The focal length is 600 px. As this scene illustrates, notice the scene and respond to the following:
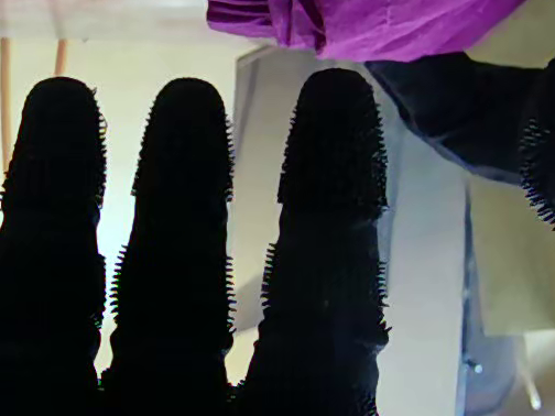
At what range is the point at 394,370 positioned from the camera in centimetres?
114.7

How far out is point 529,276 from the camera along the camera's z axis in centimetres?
53.4

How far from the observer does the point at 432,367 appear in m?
1.226

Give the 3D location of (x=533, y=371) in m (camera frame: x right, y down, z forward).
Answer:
(0.708, 0.457, 1.983)

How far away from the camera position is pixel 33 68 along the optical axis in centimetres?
56.4

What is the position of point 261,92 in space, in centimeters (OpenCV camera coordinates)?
(-2.3, -15.1, 79.3)

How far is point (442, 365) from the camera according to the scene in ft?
4.091

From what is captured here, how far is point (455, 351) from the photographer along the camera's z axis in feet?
4.160

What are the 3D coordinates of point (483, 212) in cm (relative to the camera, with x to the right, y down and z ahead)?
(16.1, 0.1, 53.8)

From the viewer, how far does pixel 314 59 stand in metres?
0.834

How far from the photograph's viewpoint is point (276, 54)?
0.786m

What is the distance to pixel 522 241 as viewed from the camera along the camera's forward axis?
0.529m
